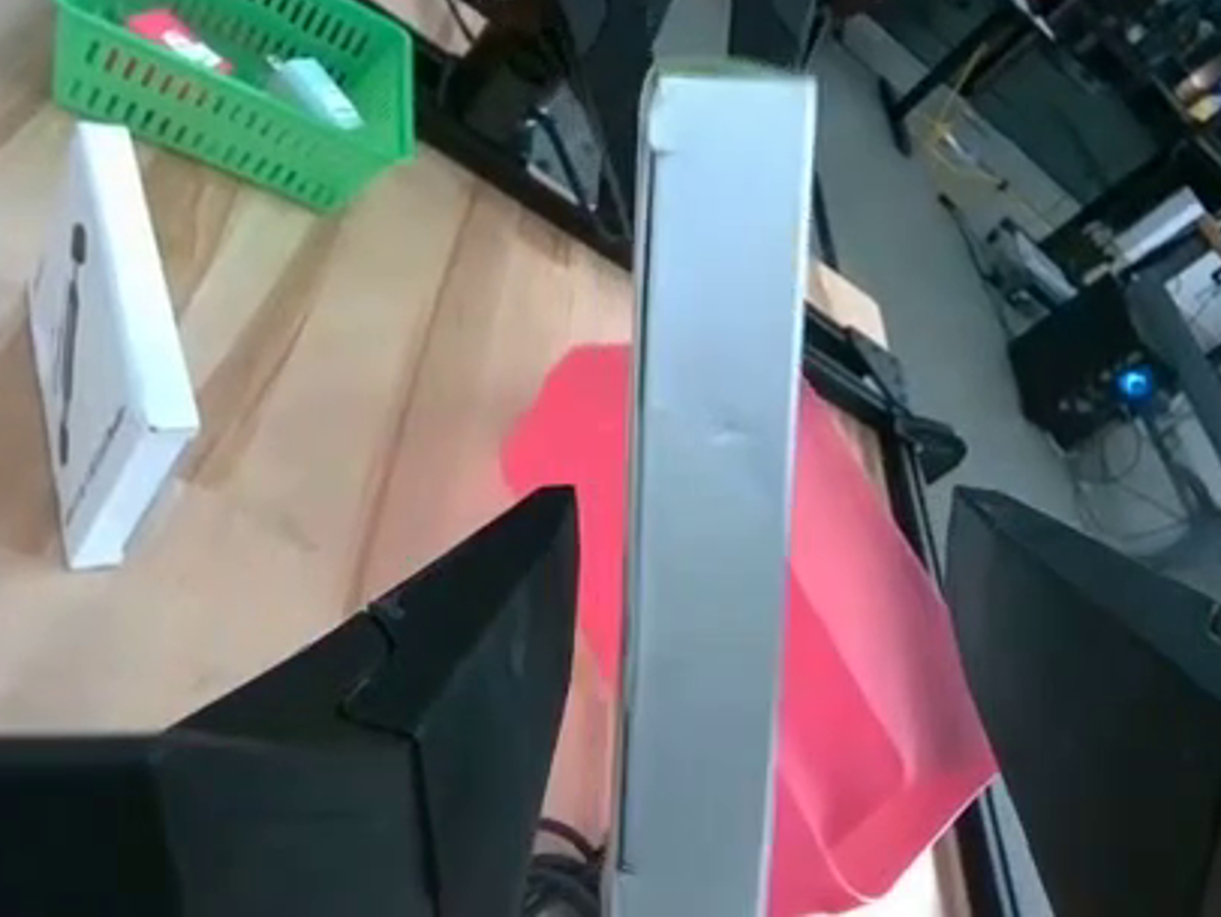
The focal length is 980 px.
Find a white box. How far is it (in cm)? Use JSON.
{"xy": [115, 386], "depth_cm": 27.5}
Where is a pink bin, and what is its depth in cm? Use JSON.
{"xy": [885, 765], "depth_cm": 51.7}
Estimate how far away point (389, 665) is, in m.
0.066
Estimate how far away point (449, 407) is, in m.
0.459
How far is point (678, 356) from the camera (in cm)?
8.1
